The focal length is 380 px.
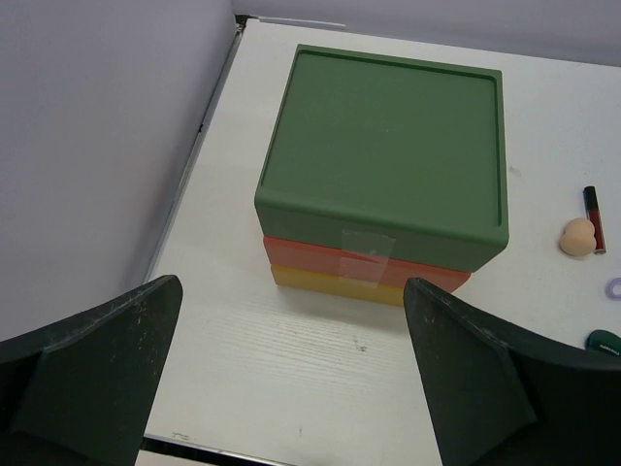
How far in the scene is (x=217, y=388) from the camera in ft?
1.467

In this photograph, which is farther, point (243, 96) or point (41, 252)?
point (243, 96)

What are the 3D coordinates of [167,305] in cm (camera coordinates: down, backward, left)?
(2.3, -13.5, 5.0)

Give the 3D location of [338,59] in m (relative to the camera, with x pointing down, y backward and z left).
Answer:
(-0.173, -0.362, -0.030)

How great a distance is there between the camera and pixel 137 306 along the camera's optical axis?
111 mm

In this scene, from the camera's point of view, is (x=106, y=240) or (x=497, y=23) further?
(x=497, y=23)

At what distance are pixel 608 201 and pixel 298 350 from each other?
491 mm

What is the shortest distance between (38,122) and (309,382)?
0.382 metres

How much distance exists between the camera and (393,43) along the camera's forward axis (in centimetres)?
69.6

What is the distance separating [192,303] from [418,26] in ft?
2.081

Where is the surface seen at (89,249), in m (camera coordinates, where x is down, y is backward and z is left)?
(0.011, -0.436, 0.251)

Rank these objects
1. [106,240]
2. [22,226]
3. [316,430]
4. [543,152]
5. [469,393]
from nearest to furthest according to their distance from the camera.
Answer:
[469,393] → [22,226] → [316,430] → [106,240] → [543,152]

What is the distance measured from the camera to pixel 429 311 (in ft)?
0.393

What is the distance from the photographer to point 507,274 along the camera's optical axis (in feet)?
1.637

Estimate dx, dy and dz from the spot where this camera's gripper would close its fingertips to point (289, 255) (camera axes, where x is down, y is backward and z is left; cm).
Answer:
(-0.1, -23.6, 1.2)

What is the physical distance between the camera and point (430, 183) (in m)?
0.307

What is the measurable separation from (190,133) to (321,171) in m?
0.410

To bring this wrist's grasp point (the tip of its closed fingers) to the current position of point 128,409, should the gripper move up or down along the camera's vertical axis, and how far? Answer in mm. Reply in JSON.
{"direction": "down", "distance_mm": 31}

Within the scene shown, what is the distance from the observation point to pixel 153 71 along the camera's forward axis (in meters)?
0.501

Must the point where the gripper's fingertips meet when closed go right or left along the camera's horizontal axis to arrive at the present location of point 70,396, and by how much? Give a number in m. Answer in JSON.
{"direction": "left", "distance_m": 0.045}

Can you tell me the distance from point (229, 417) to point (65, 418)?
1.291 ft

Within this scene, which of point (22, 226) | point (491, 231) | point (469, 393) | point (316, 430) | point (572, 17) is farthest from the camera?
point (572, 17)

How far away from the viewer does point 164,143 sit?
0.564 m

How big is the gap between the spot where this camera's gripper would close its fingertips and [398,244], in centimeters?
18.1

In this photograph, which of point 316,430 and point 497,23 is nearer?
point 316,430

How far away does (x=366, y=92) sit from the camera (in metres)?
0.345

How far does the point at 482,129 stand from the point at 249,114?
40.9 cm
